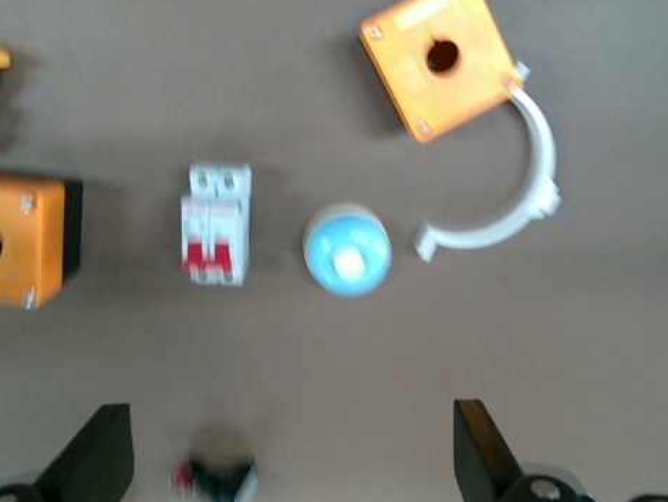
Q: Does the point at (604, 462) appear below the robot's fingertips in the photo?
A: yes
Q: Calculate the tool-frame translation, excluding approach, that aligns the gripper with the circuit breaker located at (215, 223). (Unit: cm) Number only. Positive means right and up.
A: (-6.0, 3.0)
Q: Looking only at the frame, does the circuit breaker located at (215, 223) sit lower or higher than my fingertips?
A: higher
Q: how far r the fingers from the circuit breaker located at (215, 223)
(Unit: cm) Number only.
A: 20.3
